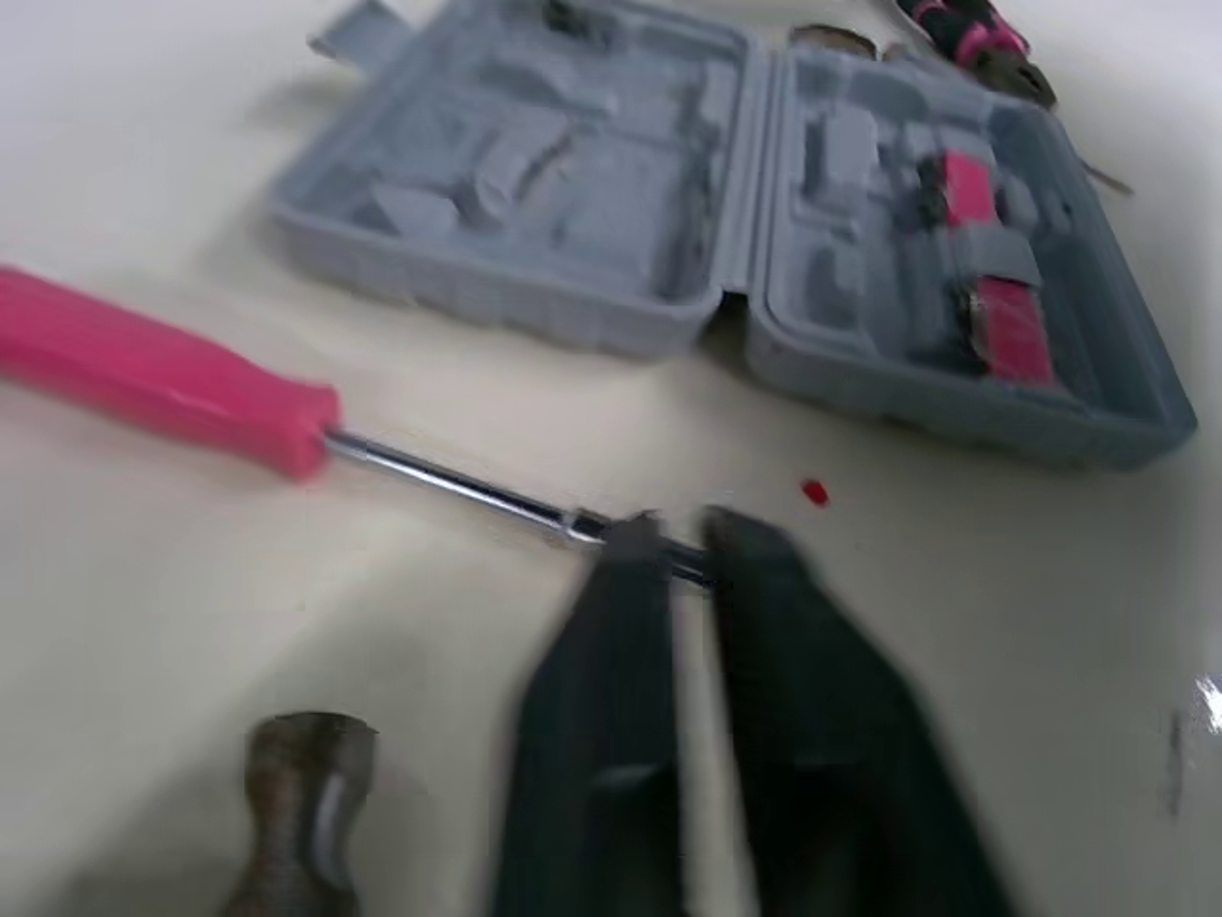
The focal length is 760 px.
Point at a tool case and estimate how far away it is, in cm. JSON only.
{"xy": [562, 170], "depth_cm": 25.6}
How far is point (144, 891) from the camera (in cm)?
11.1
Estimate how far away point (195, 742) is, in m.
0.125
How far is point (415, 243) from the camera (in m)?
0.199
